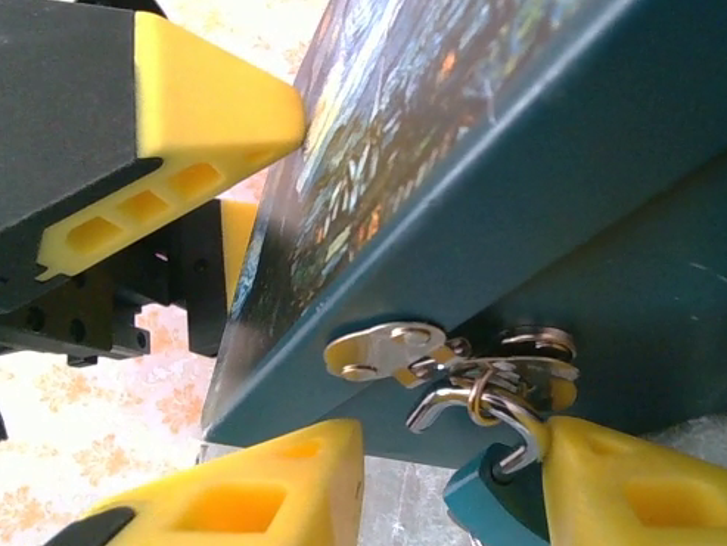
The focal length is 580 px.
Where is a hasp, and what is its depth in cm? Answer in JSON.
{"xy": [394, 351], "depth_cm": 7.5}
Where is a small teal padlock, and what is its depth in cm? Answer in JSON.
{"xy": [493, 506], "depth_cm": 10.0}
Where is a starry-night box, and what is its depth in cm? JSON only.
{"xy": [623, 73], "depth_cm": 3.9}
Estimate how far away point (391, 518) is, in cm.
19.6
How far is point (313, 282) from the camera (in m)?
0.080
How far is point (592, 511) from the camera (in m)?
0.064
